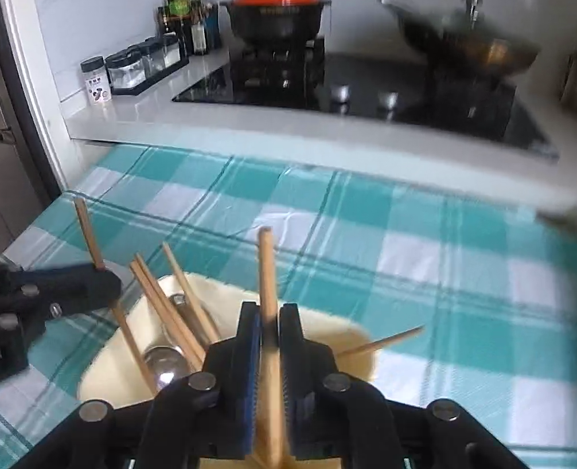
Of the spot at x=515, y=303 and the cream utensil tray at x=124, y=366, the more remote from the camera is the spot at x=515, y=303.
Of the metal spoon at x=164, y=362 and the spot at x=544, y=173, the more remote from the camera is the spot at x=544, y=173.
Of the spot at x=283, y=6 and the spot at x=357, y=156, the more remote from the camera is the spot at x=283, y=6.
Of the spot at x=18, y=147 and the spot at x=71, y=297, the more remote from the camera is the spot at x=18, y=147.
